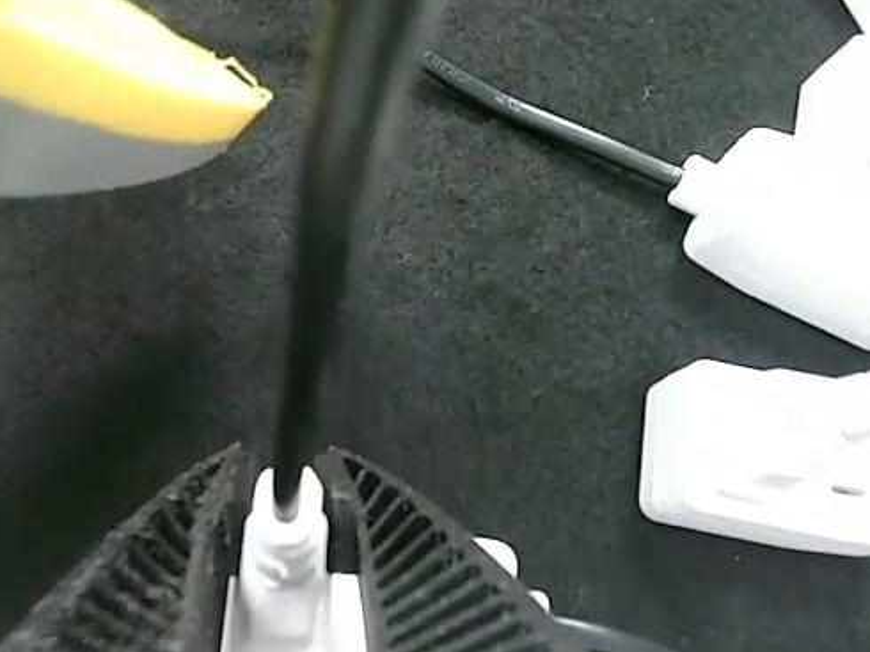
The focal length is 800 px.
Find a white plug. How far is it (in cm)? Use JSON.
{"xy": [810, 231], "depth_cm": 16.0}
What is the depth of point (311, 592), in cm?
12.2
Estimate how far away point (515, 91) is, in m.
0.183
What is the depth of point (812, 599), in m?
0.160
